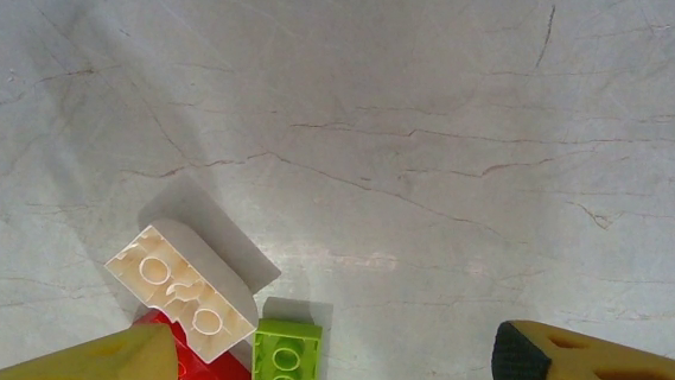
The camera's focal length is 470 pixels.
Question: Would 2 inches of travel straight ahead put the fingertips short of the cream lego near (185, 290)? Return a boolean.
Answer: true

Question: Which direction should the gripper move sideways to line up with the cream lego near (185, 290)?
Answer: left

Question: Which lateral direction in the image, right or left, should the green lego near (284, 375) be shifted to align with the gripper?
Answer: right

